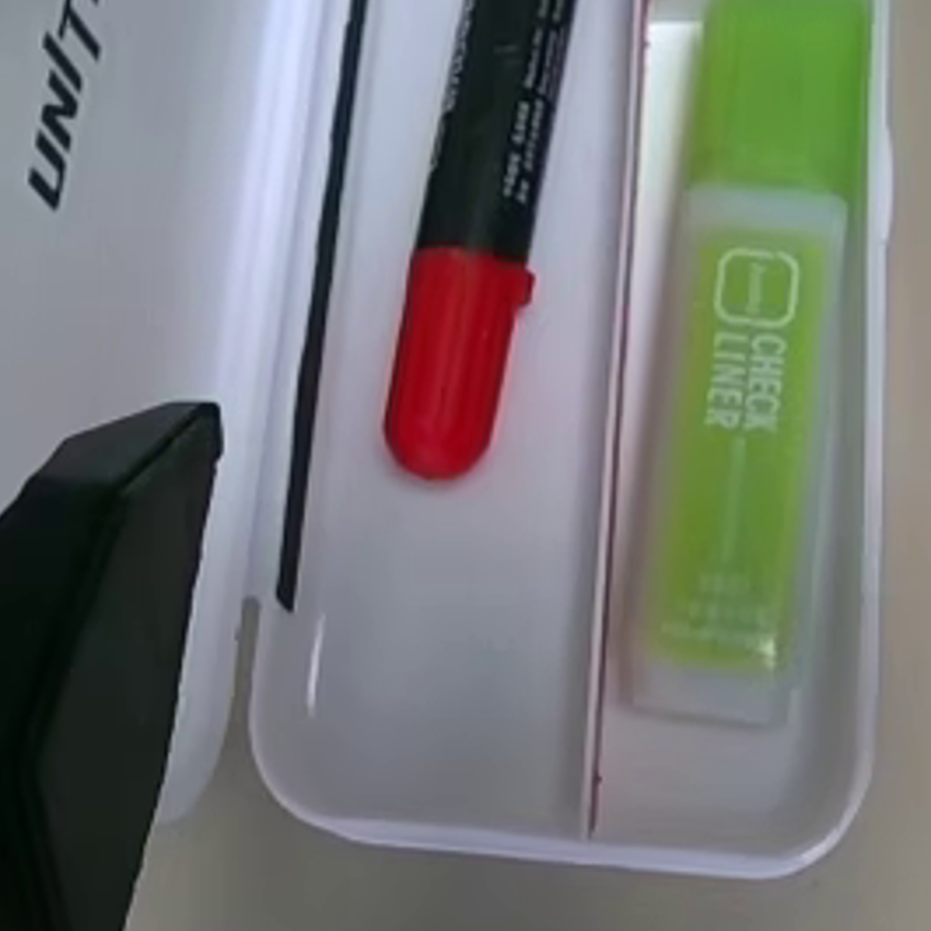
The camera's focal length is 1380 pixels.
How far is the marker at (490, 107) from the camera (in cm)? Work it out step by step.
Physical span ≈ 1.7 cm
Opposite edges: (446, 99), (552, 120)
Span in pixels = √((552 − 446)² + (120 − 99)²) = 108 px
Distance = focal length × physical span ÷ span in pixels = 1380 × 1.7 ÷ 108 = 21.7 cm
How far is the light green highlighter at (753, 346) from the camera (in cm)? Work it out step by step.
Physical span ≈ 2.5 cm
Opposite edges: (666, 338), (837, 355)
Span in pixels = √((837 − 666)² + (355 − 338)²) = 172 px
Distance = focal length × physical span ÷ span in pixels = 1380 × 2.5 ÷ 172 = 20.1 cm
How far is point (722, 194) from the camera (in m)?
0.21
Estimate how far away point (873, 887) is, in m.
0.19
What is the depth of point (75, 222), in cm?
17.4
